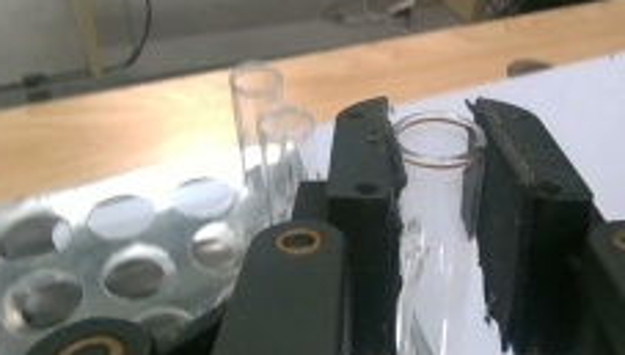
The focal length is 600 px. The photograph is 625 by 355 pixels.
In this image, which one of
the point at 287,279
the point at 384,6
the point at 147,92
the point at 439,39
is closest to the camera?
the point at 287,279

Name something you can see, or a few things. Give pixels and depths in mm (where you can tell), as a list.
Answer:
- clear glass test tube (430, 227)
- metal rack (61, 268): 166 mm

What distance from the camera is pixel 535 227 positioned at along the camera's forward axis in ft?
0.259

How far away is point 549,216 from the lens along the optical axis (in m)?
0.078

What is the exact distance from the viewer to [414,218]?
0.099m

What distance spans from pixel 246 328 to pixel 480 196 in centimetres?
5.2

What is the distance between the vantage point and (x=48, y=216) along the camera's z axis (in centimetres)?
18.0

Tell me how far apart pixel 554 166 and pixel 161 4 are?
194.3 cm

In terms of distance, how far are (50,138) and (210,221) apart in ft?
0.688

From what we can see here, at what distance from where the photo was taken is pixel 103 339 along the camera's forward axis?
66 mm

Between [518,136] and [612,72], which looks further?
[612,72]

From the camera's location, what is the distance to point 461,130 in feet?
0.355

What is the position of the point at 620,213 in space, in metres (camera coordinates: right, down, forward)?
(0.163, 0.019, 0.301)

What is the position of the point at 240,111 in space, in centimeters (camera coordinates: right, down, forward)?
(-2.0, -1.9, 17.0)

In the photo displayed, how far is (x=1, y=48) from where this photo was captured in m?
1.645

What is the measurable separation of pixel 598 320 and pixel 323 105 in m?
0.324

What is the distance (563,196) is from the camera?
78 mm

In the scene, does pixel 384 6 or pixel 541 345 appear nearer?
pixel 541 345
